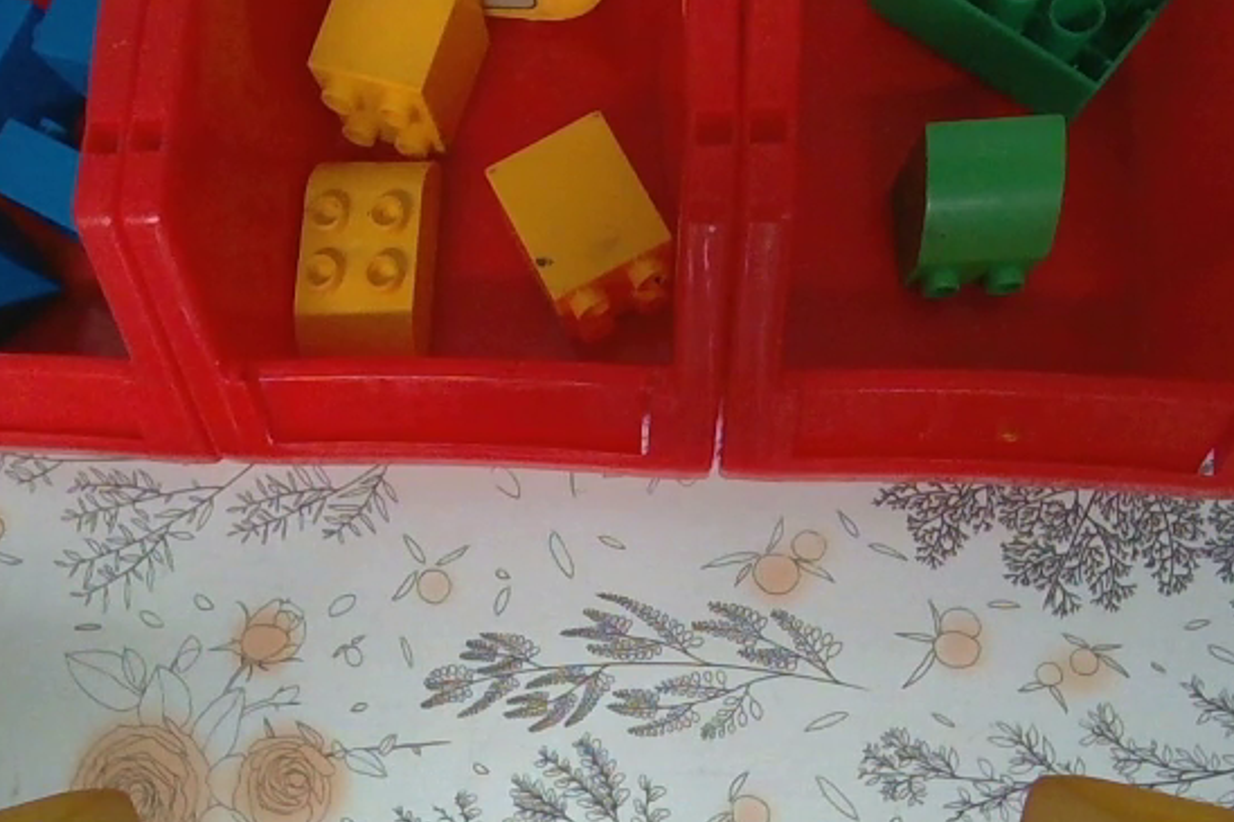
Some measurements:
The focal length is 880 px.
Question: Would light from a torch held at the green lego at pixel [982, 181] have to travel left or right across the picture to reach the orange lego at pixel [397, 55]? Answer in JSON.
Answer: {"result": "left"}

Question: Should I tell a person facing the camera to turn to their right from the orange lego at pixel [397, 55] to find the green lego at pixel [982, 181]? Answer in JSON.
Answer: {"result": "no"}

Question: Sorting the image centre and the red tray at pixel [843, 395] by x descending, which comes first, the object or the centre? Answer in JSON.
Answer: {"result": "the object"}

